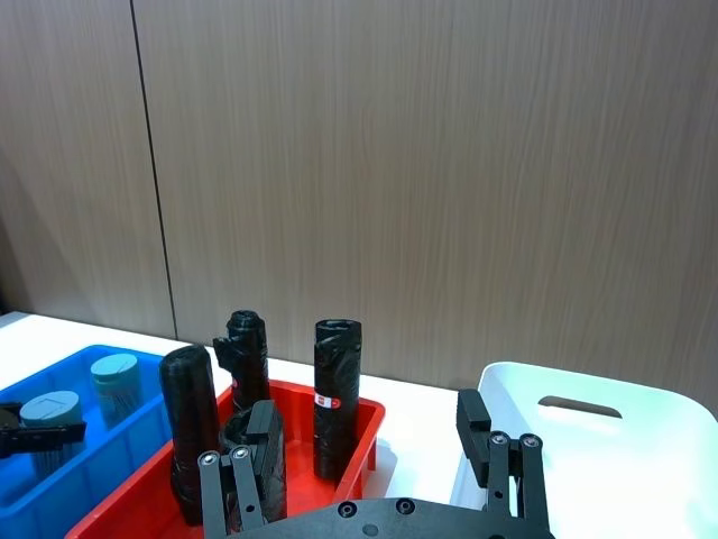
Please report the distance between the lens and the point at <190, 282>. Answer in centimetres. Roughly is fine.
approximately 70 cm
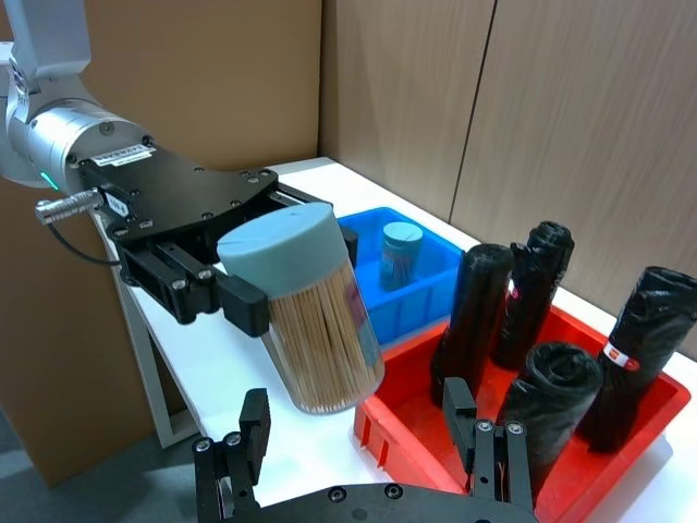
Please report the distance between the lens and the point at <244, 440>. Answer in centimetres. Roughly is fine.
approximately 14 cm
